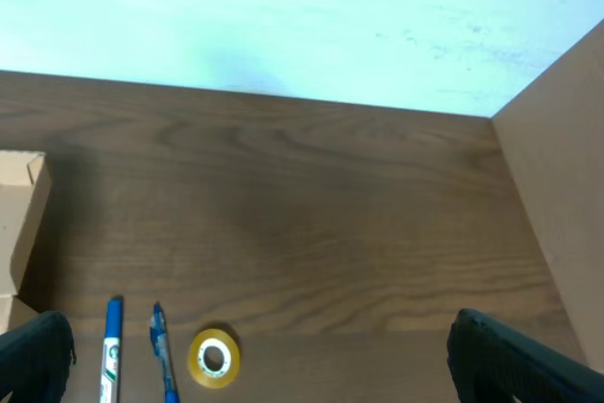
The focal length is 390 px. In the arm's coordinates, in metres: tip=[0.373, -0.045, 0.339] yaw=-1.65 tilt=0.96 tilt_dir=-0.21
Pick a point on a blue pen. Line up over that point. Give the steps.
Blue pen: pixel (158, 333)
Where the gripper would land: (195, 401)
Error right in the picture ≈ -0.044 m
Error up in the picture ≈ 0.064 m
Picture right, in the arm's axes = (cos(yaw), sin(yaw)) = (cos(-1.65), sin(-1.65)) = (-0.079, -0.997)
Picture up, in the arm's axes = (-sin(yaw), cos(yaw)) = (0.997, -0.079)
Move = error right × picture right + error up × picture up = -0.044 × (-0.079, -0.997) + 0.064 × (0.997, -0.079) = (0.067, 0.039) m
New position = tip + move = (0.373, -0.045) + (0.067, 0.039) = (0.440, -0.006) m
Distance to move = √(0.067² + 0.039²) = 0.078 m
Lined up already (within 0.02 m)? 0.078 ≥ 0.02, so no
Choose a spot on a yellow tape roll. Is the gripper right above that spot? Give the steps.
Yellow tape roll: pixel (214, 377)
Where the gripper would land: (195, 401)
Error right in the picture ≈ 0.017 m
Error up in the picture ≈ 0.021 m
Picture right, in the arm's axes = (cos(yaw), sin(yaw)) = (cos(-1.65), sin(-1.65)) = (-0.079, -0.997)
Picture up, in the arm's axes = (-sin(yaw), cos(yaw)) = (0.997, -0.079)
Move = error right × picture right + error up × picture up = 0.017 × (-0.079, -0.997) + 0.021 × (0.997, -0.079) = (0.020, -0.019) m
New position = tip + move = (0.373, -0.045) + (0.020, -0.019) = (0.393, -0.064) m
Distance to move = √(0.020² + (-0.019)²) = 0.028 m
Lined up (within 0.02 m)? 0.028 ≥ 0.02, so no
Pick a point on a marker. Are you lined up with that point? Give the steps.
Marker: pixel (110, 358)
Where the gripper would land: (195, 401)
Error right in the picture ≈ -0.087 m
Error up in the picture ≈ 0.036 m
Picture right, in the arm's axes = (cos(yaw), sin(yaw)) = (cos(-1.65), sin(-1.65)) = (-0.079, -0.997)
Picture up, in the arm's axes = (-sin(yaw), cos(yaw)) = (0.997, -0.079)
Move = error right × picture right + error up × picture up = -0.087 × (-0.079, -0.997) + 0.036 × (0.997, -0.079) = (0.043, 0.084) m
New position = tip + move = (0.373, -0.045) + (0.043, 0.084) = (0.416, 0.039) m
Distance to move = √(0.043² + 0.084²) = 0.094 m
Lined up (within 0.02 m)? 0.094 ≥ 0.02, so no
